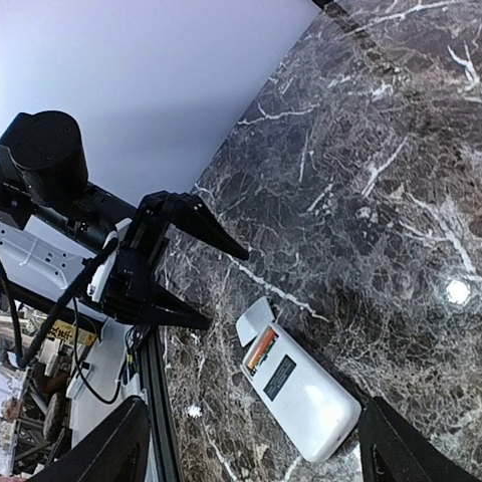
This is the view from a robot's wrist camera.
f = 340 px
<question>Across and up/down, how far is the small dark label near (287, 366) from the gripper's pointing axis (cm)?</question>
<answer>Aligning the claw with the small dark label near (287, 366) in the end effector's frame takes 2.5 centimetres right and 11.1 centimetres down.</answer>
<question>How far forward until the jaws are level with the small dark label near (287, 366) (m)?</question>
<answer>The remaining forward travel before the fingers are even with the small dark label near (287, 366) is 0.128 metres.</answer>
